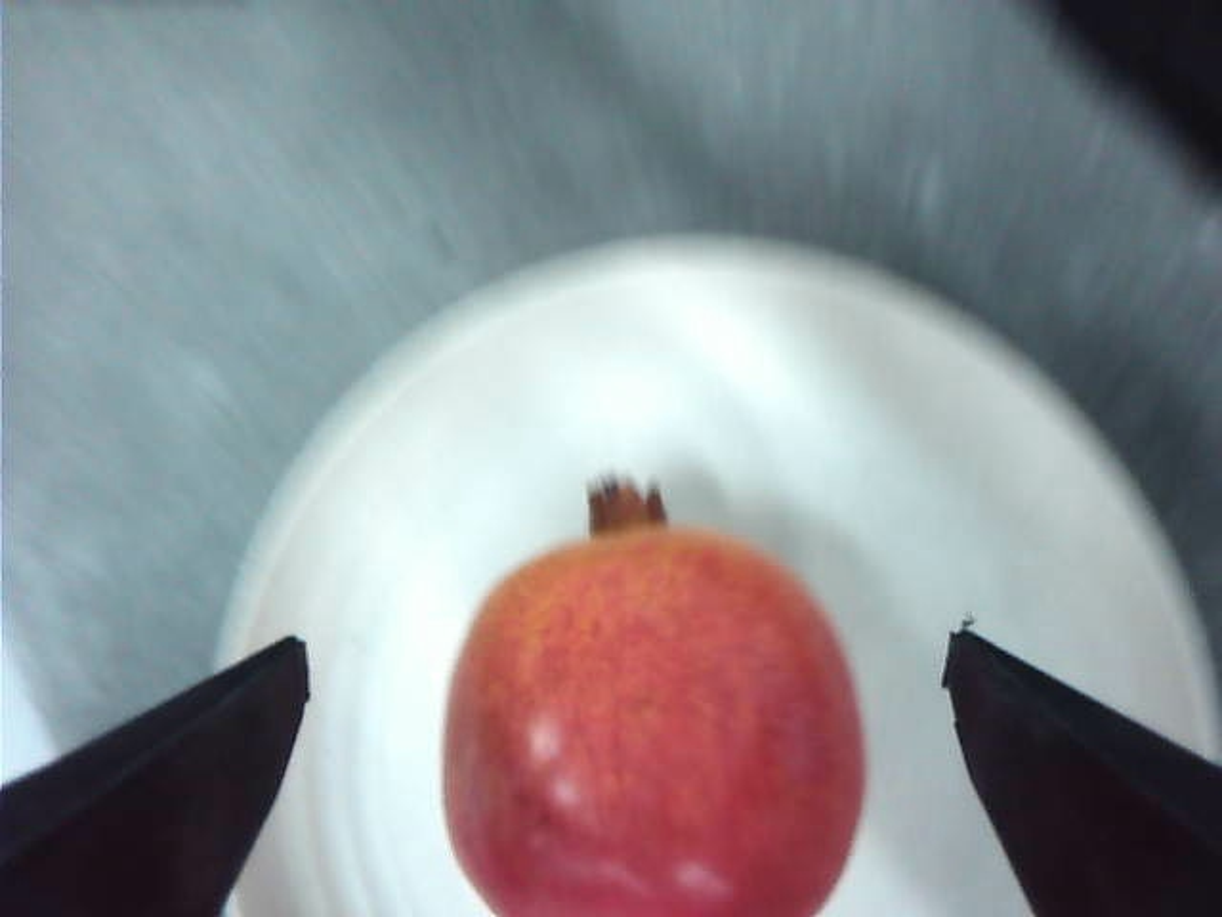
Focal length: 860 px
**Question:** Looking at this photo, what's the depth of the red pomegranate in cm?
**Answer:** 12.8

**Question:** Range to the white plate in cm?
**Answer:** 19.9

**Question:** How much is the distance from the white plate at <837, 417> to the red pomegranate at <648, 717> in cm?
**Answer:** 9.6

